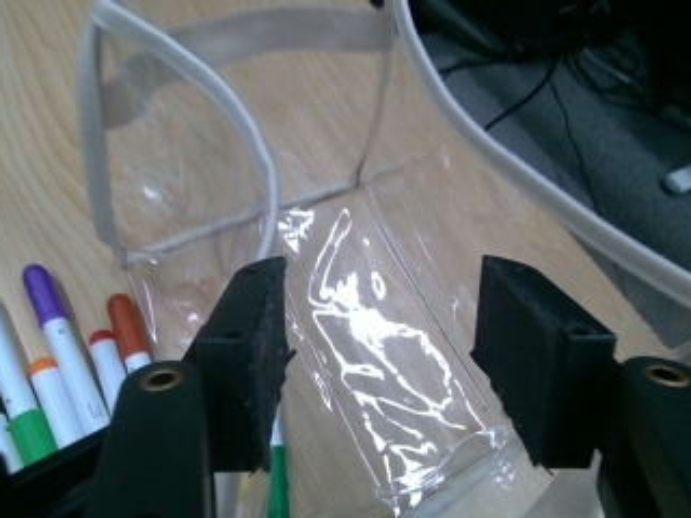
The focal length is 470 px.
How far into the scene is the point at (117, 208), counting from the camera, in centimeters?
Around 35.6 cm
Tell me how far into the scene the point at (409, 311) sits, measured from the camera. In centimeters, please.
Around 35.8 cm
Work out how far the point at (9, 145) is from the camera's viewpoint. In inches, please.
Around 14.4 in
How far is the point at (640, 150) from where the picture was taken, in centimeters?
Around 153.5 cm
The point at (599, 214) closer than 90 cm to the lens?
Nope
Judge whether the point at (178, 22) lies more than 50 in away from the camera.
Nope
